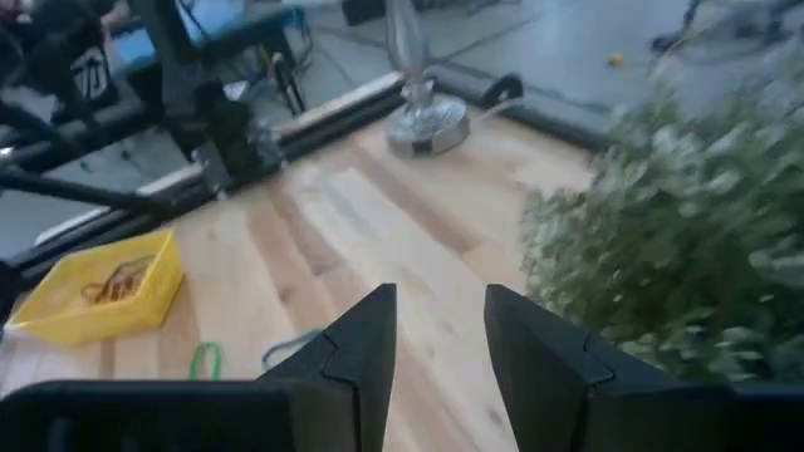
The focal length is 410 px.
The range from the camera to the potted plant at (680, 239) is 14.0 cm.
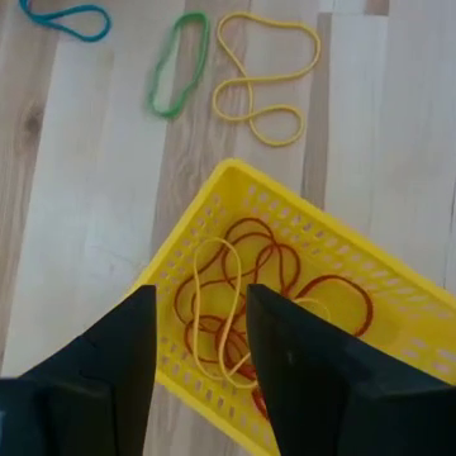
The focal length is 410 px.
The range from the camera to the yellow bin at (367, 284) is 22.8 cm.
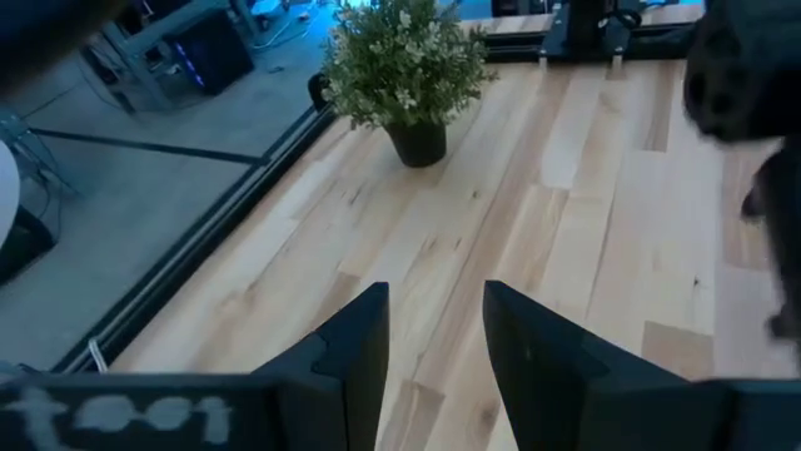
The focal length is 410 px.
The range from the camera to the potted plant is 40.8 cm.
